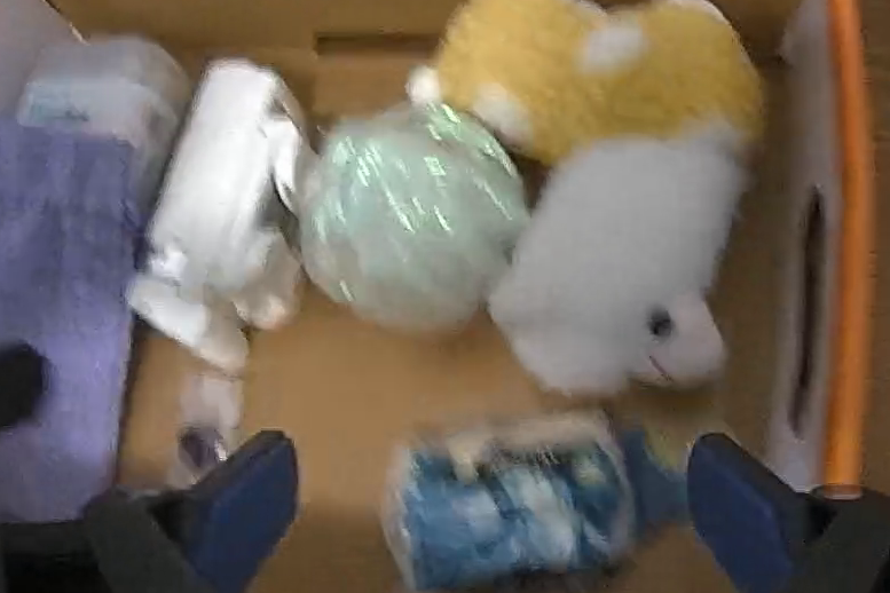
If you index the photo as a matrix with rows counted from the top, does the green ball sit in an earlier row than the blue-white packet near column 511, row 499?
yes
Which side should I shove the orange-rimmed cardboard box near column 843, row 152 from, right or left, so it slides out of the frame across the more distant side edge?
right
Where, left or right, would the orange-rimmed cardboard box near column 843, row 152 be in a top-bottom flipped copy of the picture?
right
